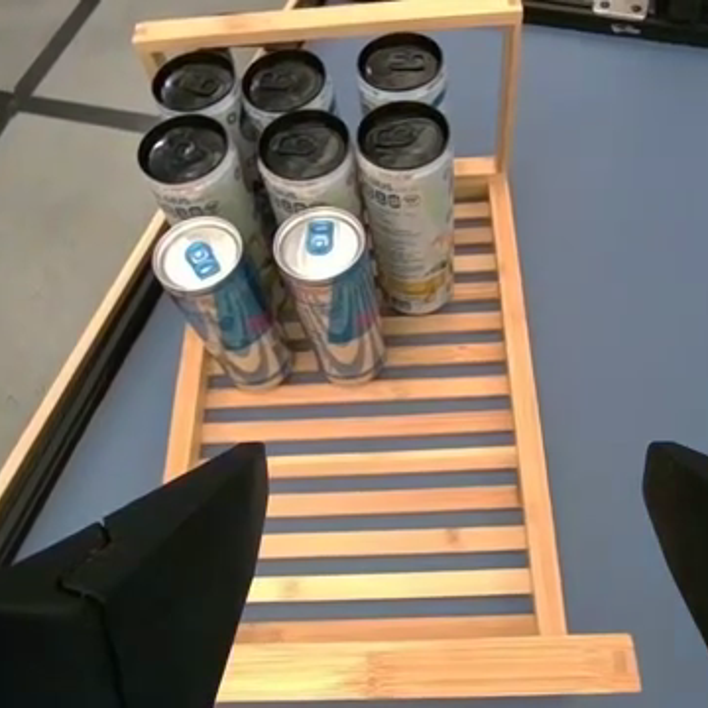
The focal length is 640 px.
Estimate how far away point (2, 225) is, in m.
1.722
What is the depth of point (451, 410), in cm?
45.2
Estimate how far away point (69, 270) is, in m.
1.629
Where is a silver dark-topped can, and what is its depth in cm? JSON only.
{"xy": [305, 146], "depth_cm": 37.0}
